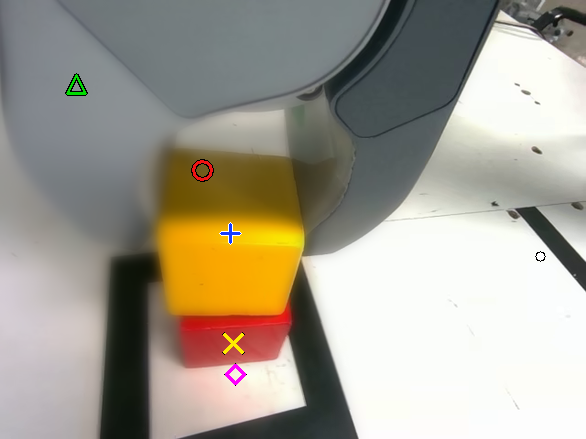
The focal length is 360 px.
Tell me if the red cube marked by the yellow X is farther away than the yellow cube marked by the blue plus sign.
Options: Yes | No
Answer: Yes
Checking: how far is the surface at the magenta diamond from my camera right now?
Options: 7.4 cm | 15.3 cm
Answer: 15.3 cm
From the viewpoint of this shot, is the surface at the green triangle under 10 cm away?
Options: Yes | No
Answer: Yes
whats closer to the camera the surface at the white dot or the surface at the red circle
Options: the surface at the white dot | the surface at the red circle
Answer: the surface at the red circle
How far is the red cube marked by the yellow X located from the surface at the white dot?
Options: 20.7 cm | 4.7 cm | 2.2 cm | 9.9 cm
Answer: 20.7 cm
